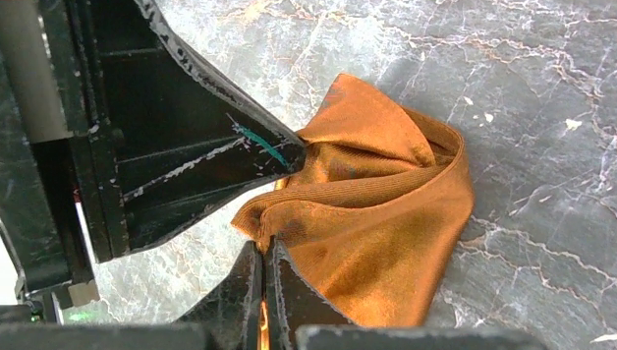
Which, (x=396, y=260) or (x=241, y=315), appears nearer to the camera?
(x=241, y=315)

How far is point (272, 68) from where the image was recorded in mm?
248

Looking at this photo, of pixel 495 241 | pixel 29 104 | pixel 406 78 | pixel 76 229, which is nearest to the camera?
pixel 29 104

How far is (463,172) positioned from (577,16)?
0.202 ft

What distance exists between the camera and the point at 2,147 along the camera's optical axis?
7.8 cm

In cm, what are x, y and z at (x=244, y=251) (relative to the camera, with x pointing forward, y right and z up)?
(12.8, -2.0, -2.3)

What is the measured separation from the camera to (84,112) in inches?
3.44

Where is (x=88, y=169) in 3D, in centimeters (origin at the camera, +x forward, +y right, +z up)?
(10.0, -5.4, 0.1)

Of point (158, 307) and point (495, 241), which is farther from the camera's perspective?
point (158, 307)

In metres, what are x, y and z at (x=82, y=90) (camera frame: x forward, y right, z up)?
(0.086, -0.047, 0.018)

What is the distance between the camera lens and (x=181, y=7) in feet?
1.10

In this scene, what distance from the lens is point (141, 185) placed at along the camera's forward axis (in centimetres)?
12.4

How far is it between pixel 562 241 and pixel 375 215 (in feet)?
0.19

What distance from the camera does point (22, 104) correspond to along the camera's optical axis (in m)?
0.08

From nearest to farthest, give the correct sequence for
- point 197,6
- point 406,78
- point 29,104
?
point 29,104
point 406,78
point 197,6

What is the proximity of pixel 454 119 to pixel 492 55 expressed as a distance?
2.6cm

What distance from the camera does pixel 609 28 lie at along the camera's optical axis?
0.14 metres

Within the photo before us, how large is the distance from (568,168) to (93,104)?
0.462 ft

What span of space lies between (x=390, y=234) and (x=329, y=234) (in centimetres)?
2.3

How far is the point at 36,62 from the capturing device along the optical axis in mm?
76

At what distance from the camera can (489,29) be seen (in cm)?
16.9

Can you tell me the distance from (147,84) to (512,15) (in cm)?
13.3

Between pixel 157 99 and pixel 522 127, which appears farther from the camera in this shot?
pixel 522 127
